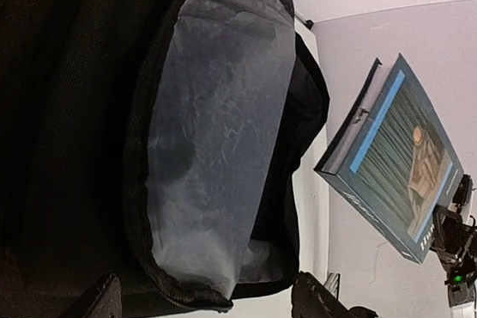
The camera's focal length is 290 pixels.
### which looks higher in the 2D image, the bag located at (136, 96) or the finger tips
the bag located at (136, 96)

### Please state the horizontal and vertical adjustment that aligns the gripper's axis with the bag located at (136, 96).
left by 3.4 centimeters, up by 4.8 centimeters

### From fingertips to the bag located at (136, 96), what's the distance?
8.7 centimeters

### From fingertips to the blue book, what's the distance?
29.1 centimeters

